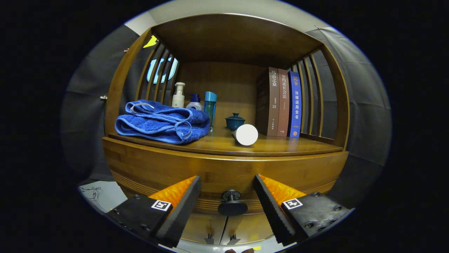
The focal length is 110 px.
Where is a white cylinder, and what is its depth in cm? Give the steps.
Location: (245, 134)
Endpoints: (237, 140), (256, 128)
Size in pixels = sqrt((256 - 237)^2 + (140 - 128)^2) = 22 px
True size: about 3.9 cm
Depth = focal length * true size / size in pixels = 110 * 3.9 / 22 = 19.5 cm
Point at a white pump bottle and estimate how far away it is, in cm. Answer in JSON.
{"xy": [178, 97], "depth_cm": 34.6}
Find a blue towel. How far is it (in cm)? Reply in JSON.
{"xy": [162, 123], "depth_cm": 16.4}
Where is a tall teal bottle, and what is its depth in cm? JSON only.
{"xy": [211, 96], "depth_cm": 34.1}
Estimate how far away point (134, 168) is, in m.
0.132
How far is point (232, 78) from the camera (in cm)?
46.9
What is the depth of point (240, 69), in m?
0.464
